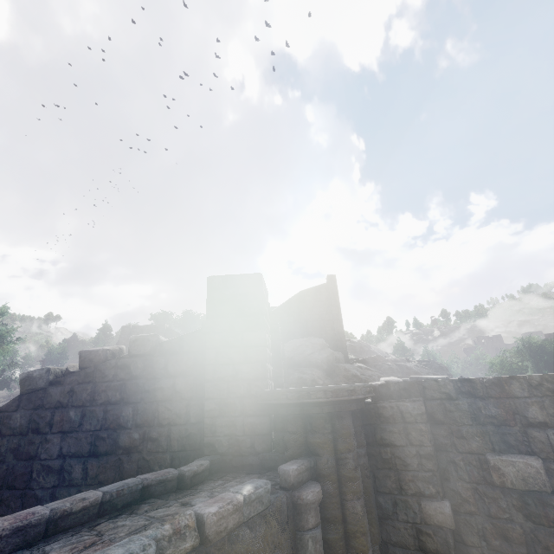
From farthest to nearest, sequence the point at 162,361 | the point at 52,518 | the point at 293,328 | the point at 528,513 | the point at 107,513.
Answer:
the point at 293,328 > the point at 162,361 > the point at 528,513 > the point at 107,513 > the point at 52,518

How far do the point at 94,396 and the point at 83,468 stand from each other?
1.35 meters

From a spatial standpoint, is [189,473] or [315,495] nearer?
[315,495]

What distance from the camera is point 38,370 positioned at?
6.25 metres

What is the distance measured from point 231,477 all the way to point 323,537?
1.67m

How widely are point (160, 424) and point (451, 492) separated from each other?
17.9 ft

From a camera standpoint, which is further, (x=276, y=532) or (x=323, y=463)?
(x=323, y=463)

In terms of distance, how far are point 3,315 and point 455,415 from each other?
122ft

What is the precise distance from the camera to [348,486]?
4.52 m

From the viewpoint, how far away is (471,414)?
186 inches

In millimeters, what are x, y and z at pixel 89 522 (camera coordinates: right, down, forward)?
(-2270, 2973, 3355)

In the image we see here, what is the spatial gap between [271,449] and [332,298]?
36215 millimetres

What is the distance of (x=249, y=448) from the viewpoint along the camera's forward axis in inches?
206

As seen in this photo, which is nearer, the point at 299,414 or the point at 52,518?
the point at 52,518

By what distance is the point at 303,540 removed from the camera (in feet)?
12.3

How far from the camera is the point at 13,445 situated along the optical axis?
5809 mm

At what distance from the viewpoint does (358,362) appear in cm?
3466

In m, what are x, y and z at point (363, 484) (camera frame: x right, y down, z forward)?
(1.50, 3.58, 4.78)

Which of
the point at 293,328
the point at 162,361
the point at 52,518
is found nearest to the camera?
the point at 52,518

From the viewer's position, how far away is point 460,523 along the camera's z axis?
442 centimetres

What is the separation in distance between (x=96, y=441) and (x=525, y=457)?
765 centimetres

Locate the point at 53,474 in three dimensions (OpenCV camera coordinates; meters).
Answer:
(-4.50, 3.97, 5.57)

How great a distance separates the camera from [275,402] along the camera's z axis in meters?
4.89
